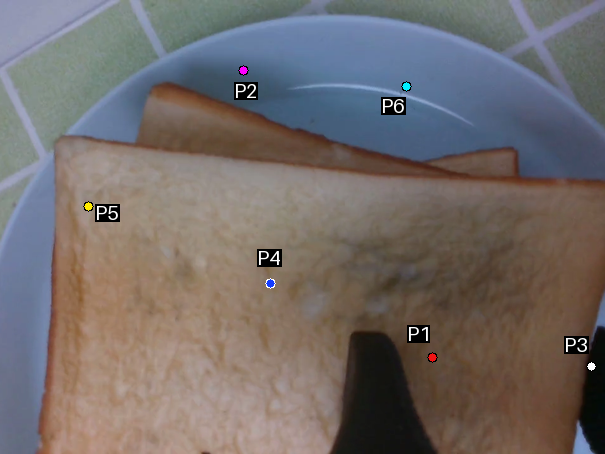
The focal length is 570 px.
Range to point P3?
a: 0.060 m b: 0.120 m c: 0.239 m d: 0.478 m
b: 0.120 m
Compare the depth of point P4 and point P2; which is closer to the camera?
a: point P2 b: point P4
b: point P4
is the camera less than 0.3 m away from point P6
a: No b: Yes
b: Yes
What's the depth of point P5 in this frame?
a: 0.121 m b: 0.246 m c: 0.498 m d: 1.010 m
a: 0.121 m
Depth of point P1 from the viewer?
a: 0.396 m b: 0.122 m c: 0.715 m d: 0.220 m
b: 0.122 m
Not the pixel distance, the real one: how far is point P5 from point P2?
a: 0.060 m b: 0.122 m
a: 0.060 m
